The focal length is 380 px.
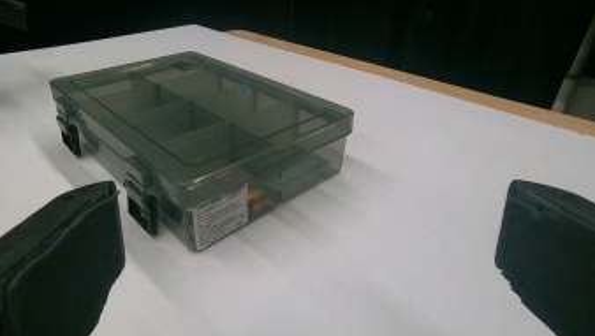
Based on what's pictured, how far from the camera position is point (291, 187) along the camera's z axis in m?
0.240

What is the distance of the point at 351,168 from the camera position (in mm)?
286

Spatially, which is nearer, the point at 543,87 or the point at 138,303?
the point at 138,303

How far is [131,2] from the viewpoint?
743mm

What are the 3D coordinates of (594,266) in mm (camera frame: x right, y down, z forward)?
(51, 17, 69)

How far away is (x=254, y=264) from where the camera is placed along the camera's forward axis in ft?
0.652

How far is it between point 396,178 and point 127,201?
0.591 ft

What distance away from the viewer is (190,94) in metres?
0.324

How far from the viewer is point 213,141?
227 mm

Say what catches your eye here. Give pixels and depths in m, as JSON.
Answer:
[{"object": "box", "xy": [203, 134], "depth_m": 0.230}, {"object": "small paper label", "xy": [220, 220], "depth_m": 0.203}]

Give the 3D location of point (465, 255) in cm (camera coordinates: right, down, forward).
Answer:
(9.1, 4.8, 21.4)

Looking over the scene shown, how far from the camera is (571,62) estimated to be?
1.701 metres

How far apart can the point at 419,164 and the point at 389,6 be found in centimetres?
136.3

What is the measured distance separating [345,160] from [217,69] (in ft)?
0.470

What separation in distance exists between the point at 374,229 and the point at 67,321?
0.607 feet

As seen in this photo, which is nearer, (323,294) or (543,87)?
(323,294)

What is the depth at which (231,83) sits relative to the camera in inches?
12.99
